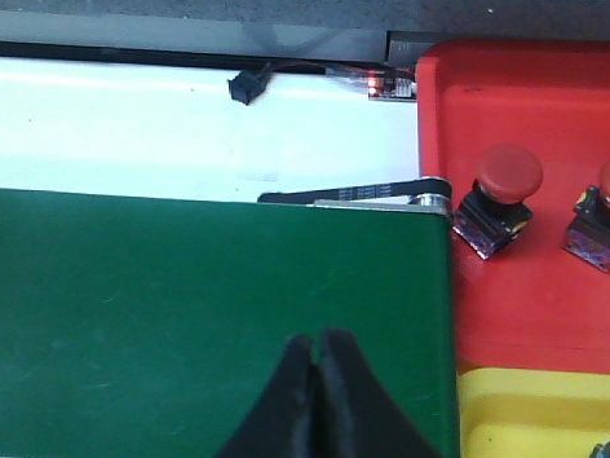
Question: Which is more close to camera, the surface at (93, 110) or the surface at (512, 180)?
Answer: The surface at (512, 180).

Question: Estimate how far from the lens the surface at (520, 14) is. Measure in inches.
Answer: 17.0 in.

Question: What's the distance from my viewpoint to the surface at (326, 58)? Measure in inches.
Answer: 20.1 in.

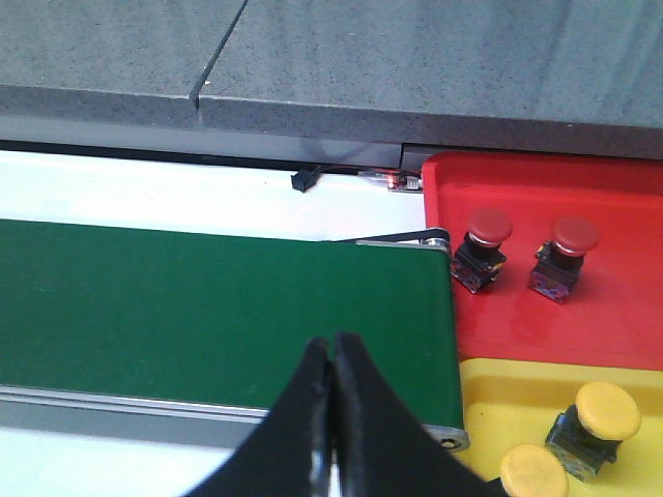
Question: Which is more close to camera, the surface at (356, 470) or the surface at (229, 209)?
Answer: The surface at (356, 470).

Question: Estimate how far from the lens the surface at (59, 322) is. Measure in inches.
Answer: 14.7 in.

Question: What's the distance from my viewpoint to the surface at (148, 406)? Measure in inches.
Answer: 13.2 in.

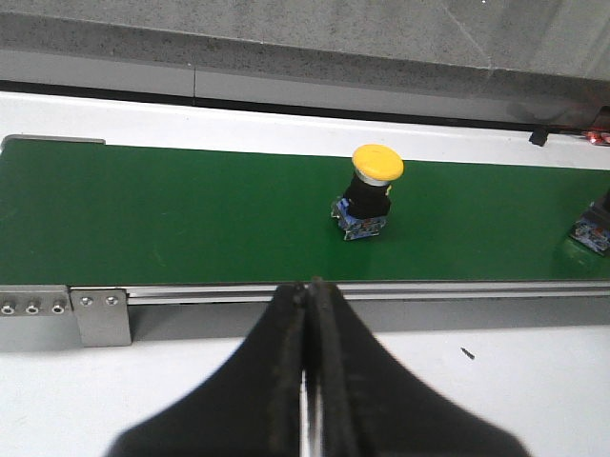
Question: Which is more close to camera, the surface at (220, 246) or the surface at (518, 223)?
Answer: The surface at (220, 246).

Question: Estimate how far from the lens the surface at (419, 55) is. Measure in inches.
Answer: 23.0 in.

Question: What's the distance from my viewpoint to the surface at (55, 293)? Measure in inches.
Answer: 11.5 in.

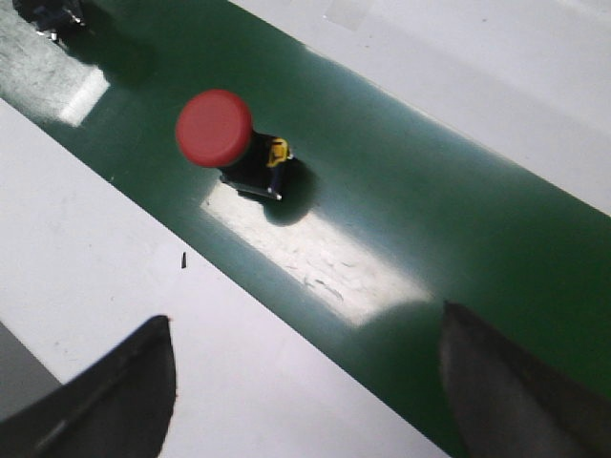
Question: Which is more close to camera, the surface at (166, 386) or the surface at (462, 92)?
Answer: The surface at (166, 386).

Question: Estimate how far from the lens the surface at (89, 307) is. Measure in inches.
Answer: 14.8 in.

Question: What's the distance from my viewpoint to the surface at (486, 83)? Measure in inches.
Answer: 13.6 in.

